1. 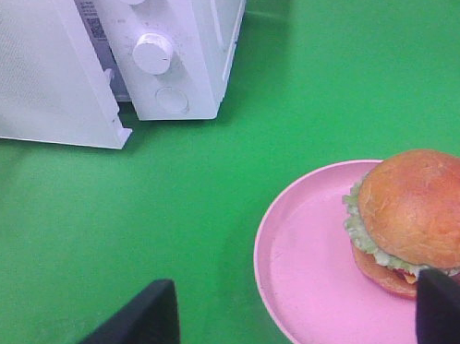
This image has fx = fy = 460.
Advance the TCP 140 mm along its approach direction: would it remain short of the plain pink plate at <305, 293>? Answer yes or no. yes
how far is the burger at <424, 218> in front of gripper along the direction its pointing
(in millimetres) roughly 197 mm
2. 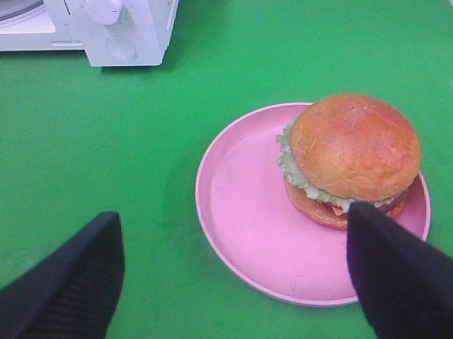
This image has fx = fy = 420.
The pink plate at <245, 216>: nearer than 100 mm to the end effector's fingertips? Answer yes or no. no
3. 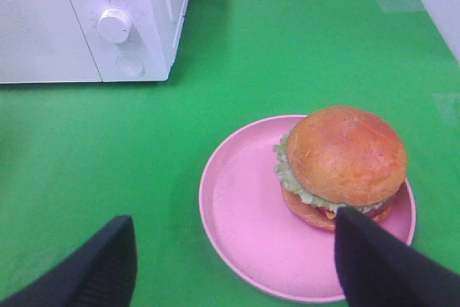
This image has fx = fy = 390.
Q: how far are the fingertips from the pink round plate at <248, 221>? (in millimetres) roughly 285 mm
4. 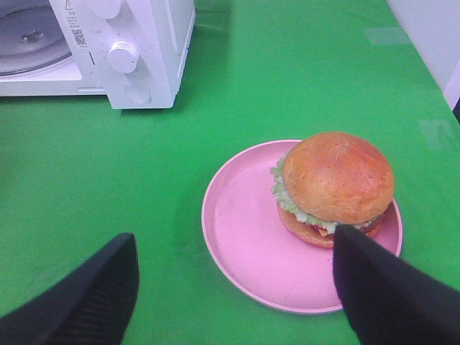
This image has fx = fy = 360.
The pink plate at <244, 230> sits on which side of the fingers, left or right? right
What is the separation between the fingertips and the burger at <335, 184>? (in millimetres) roughly 232 mm
